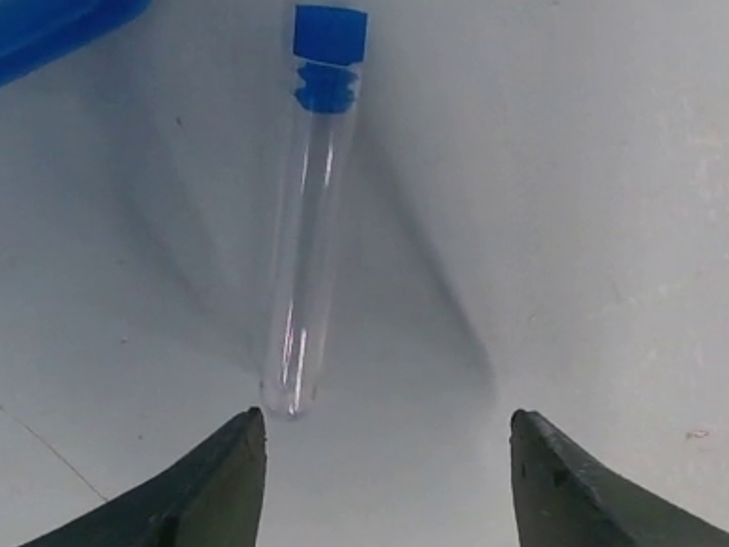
- the blue cap seen at 329,32, width
Use mm.
= 12
- Guess how far the blue cap seen at 329,32 is from the lens. Use mm.
= 128
